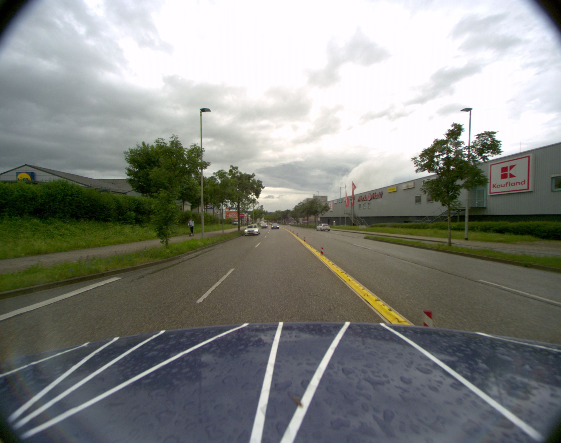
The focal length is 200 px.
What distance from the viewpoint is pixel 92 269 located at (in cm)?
637

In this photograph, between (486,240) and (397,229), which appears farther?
(397,229)

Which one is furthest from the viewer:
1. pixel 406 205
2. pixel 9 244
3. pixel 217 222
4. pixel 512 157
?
pixel 217 222

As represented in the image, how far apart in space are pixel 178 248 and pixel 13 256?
6.47 meters

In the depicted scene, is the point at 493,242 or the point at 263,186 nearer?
the point at 493,242

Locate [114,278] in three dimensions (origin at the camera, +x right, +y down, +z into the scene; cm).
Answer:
(-541, 178, 637)

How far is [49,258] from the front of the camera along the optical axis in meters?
9.01

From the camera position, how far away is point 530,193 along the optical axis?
70.1ft

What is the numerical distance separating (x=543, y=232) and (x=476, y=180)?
11.3m

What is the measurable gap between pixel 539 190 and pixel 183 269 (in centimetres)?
3395

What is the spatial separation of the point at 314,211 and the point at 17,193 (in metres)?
52.8

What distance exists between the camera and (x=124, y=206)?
18744 millimetres

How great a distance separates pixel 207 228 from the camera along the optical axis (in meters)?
32.4

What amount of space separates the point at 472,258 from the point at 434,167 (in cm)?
490

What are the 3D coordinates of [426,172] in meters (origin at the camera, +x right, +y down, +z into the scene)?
(8.54, -2.98, 11.61)

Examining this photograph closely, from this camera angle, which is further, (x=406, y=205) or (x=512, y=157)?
(x=406, y=205)

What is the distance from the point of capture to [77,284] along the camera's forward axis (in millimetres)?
5477

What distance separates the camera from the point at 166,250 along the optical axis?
9.96 metres

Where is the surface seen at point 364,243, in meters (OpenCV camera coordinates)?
(6.48, 1.54, 15.41)

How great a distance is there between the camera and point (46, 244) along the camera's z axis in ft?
33.0

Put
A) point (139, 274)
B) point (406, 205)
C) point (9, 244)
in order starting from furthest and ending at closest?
1. point (406, 205)
2. point (9, 244)
3. point (139, 274)

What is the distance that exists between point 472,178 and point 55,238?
23927 mm

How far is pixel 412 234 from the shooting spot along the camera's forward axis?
879 inches
